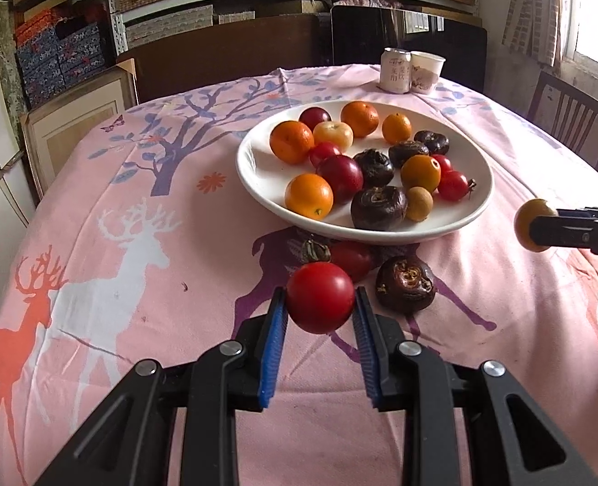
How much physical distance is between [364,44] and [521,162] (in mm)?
1033

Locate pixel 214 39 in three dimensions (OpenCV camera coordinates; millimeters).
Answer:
(-374, -838, 907)

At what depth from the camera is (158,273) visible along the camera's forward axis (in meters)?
0.207

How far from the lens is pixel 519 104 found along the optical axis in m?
1.062

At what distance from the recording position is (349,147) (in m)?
0.287

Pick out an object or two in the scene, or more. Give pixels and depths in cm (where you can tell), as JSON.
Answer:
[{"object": "wooden chair", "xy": [571, 122]}, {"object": "dark fruit", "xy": [405, 285], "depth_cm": 16.7}, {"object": "can", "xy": [396, 71], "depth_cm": 45.0}, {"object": "white plate", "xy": [258, 182]}, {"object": "paper cup", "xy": [426, 71], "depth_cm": 44.3}, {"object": "red tomato", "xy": [320, 303], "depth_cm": 10.7}]

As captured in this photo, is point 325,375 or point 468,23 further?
point 468,23

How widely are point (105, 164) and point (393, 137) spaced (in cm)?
41.1

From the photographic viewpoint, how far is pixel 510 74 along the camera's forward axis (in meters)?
1.025

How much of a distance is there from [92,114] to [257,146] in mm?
1114

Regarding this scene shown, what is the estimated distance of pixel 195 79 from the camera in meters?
0.993

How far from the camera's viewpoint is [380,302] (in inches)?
6.97

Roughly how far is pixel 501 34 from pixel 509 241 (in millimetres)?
1665

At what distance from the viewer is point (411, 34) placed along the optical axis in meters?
0.981

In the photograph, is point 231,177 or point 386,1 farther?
point 386,1

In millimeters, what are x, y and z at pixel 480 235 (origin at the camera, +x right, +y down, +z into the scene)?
(162, -4, 214)

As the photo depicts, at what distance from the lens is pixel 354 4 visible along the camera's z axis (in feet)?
3.133

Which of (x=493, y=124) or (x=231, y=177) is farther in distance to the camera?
(x=493, y=124)
